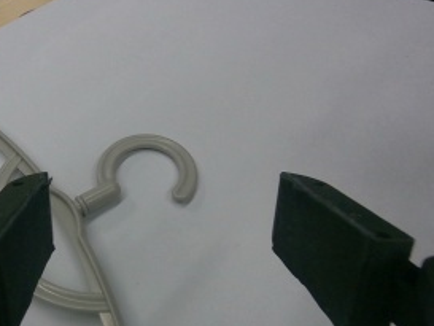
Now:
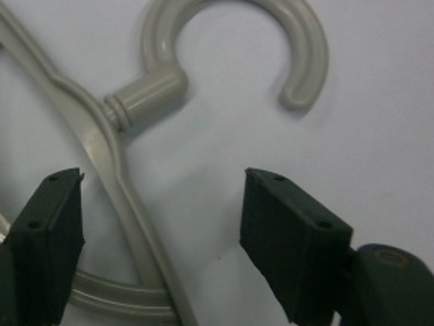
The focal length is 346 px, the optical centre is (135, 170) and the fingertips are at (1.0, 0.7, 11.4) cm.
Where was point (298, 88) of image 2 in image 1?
[180, 188]
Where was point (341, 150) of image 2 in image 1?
[209, 222]
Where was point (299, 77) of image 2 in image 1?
[181, 182]
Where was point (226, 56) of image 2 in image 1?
[143, 176]
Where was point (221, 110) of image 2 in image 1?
[140, 204]
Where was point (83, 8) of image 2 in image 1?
[68, 156]
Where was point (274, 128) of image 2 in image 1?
[170, 212]
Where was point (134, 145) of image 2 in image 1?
[90, 224]
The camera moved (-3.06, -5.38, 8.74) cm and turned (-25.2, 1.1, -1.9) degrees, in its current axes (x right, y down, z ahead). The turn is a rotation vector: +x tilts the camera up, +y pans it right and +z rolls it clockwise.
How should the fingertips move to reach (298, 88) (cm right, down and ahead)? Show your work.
Match in image 1: (180, 188)
Lens distortion: small
Without the rotation = (180, 188) rotated by (25.2, -1.1, 1.9) degrees = (178, 30)
Disparity in x = 178 − 298 = -120 px
Pixels from centre = 178 − 135 = 43 px
Depth = (focal length × move right − pixels from centre × move ahead) / disparity = (346 × (-3.06) − 43 × 8.74) / (-120) = (-1058.76 − 375.82) / (-120) = -1434.58 / (-120) = 12.0 cm
Right of the camera = (x − centre x) × depth / focal length = (298 − 135) × 12.0 / 346 = 5.7 cm
Down from the camera = (y − centre y) × depth / focal length = (88 − 170) × 12.0 / 346 = -2.8 cm
Offset = (right, down, depth) − fingertips = (5.7, -2.8, 12.0) − (1.0, 0.7, 11.4) = (4.7, -3.5, 0.6) cm
Would the fingertips close on that exact spot? no
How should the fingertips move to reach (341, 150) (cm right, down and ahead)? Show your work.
Match in image 1: (209, 222)
Lens distortion: small
Without the rotation = (209, 222) rotated by (25.2, -1.1, 1.9) degrees = (205, 69)
Disparity in x = 205 − 341 = -136 px
Pixels from centre = 205 − 135 = 70 px
Depth = (focal length × move right − pixels from centre × move ahead) / disparity = (346 × (-3.06) − 70 × 8.74) / (-136) = (-1058.76 − 611.8) / (-136) = -1670.56 / (-136) = 12.3 cm
Right of the camera = (x − centre x) × depth / focal length = (341 − 135) × 12.3 / 346 = 7.3 cm
Down from the camera = (y − centre y) × depth / focal length = (150 − 170) × 12.3 / 346 = -0.7 cm
Offset = (right, down, depth) − fingertips = (7.3, -0.7, 12.3) − (1.0, 0.7, 11.4) = (6.3, -1.4, 0.9) cm
Would the fingertips close on that exact spot? no
